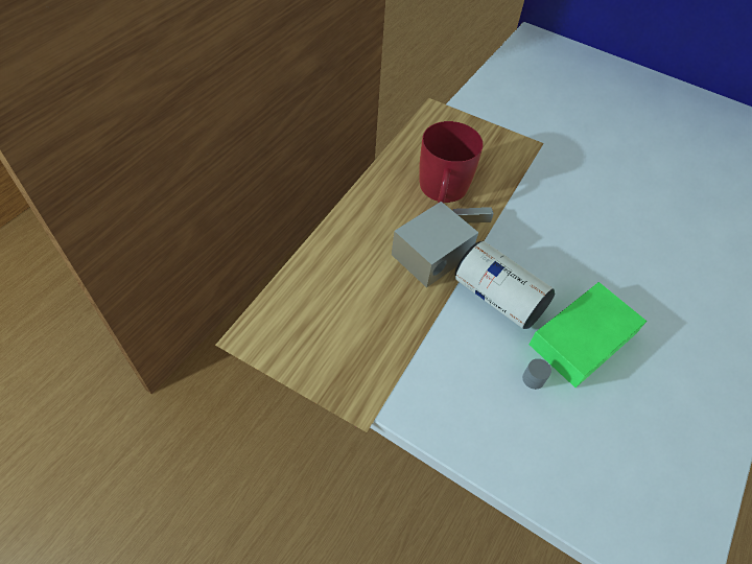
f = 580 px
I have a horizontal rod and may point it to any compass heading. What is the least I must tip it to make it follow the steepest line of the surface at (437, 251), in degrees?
about 0°
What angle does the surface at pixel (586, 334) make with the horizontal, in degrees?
about 0°
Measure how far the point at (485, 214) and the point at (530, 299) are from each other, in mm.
about 189 mm
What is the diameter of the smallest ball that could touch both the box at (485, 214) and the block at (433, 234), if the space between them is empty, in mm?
about 22 mm
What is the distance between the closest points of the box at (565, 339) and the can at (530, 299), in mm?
about 13 mm
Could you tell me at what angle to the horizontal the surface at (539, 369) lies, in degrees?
about 0°
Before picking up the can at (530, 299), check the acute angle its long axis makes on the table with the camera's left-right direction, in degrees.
about 43°
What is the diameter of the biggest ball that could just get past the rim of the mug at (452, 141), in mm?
about 89 mm
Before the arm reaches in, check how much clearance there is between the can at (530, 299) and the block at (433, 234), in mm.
about 12 mm
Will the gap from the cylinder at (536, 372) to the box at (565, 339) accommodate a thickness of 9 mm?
yes
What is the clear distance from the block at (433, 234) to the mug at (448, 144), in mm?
about 10 mm
